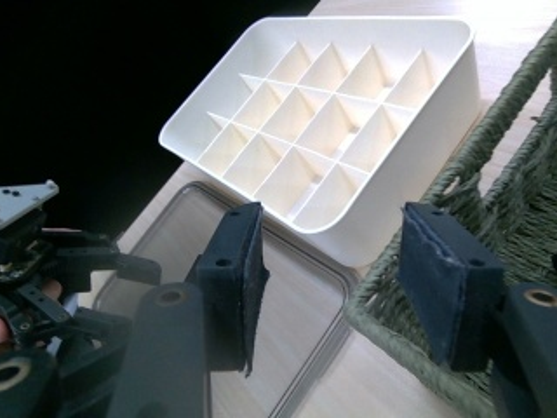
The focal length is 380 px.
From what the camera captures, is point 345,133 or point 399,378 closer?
point 399,378

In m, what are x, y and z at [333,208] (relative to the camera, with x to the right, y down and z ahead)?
(0.046, -0.001, 0.313)

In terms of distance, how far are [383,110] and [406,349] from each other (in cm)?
22.5

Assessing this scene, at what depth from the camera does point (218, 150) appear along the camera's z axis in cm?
42.0

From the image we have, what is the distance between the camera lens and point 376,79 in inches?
14.71

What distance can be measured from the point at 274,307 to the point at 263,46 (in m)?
0.320

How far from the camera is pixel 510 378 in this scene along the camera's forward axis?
0.066 m

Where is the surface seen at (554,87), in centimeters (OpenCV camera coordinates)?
(15.1, -6.6, 19.8)

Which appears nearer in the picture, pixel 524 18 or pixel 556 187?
pixel 556 187

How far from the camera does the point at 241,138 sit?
1.394 feet

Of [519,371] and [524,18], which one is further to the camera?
[524,18]

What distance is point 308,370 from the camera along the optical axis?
0.898ft

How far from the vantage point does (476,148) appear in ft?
0.532

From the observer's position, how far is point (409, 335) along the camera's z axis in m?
0.194

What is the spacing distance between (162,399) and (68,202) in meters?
1.122

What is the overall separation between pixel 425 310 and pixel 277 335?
0.233 meters

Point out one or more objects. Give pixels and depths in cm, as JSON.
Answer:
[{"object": "cream divided organizer", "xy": [340, 131], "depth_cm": 36.8}]

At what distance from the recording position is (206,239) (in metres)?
0.417
